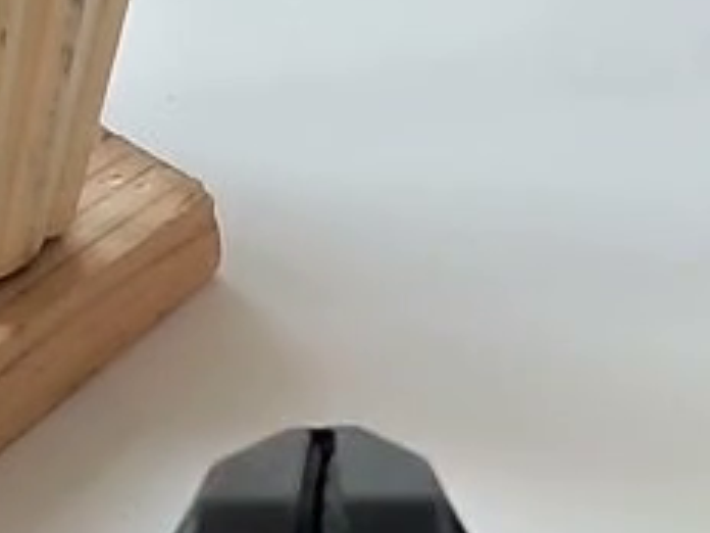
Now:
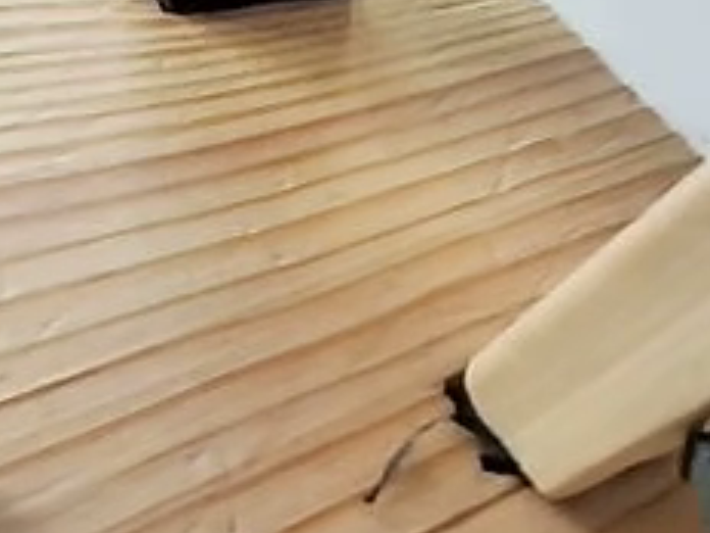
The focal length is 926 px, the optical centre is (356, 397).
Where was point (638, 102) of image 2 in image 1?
hidden
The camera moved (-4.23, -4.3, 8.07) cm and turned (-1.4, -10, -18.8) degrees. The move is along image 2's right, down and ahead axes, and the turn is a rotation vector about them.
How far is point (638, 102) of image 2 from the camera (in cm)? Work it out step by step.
Same point in image 1: hidden, so can't triangulate
Depth by eye ≈ 16.8 cm
